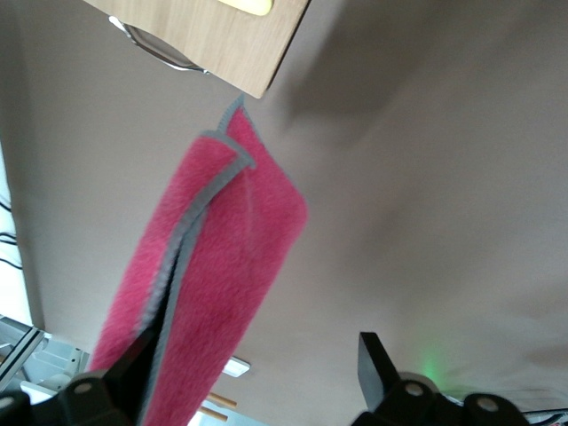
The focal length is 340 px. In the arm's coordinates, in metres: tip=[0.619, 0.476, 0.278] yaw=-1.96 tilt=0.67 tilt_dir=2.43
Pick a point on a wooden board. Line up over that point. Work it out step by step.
Wooden board: pixel (237, 44)
Going straight down, the gripper lands at: (289, 253)
Gap right in the picture: about -0.101 m
Gap up in the picture: about 0.049 m
Picture right, in the arm's axes = (cos(yaw), sin(yaw)) = (cos(-1.96), sin(-1.96)) = (-0.379, -0.925)
Picture up, in the arm's axes = (-sin(yaw), cos(yaw)) = (0.925, -0.379)
Move = gap right * picture right + gap up * picture up = -0.101 * (-0.379, -0.925) + 0.049 * (0.925, -0.379) = (0.084, 0.075) m
New position = tip + move = (0.619, 0.476) + (0.084, 0.075) = (0.703, 0.551) m
Length of the move = sqrt(0.084^2 + 0.075^2) = 0.113 m
Lined up already (within 0.02 m)? 0.113 >= 0.02, so no
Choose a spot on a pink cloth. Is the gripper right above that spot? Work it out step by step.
Pink cloth: pixel (255, 217)
Going straight down, the gripper lands at: (289, 253)
Gap right in the picture: about -0.018 m
Gap up in the picture: about 0.030 m
Picture right, in the arm's axes = (cos(yaw), sin(yaw)) = (cos(-1.96), sin(-1.96)) = (-0.379, -0.925)
Picture up, in the arm's axes = (-sin(yaw), cos(yaw)) = (0.925, -0.379)
Move = gap right * picture right + gap up * picture up = -0.018 * (-0.379, -0.925) + 0.030 * (0.925, -0.379) = (0.035, 0.005) m
New position = tip + move = (0.619, 0.476) + (0.035, 0.005) = (0.654, 0.481) m
Length of the move = sqrt(0.035^2 + 0.005^2) = 0.035 m
Lined up (within 0.02 m)? 0.035 >= 0.02, so no
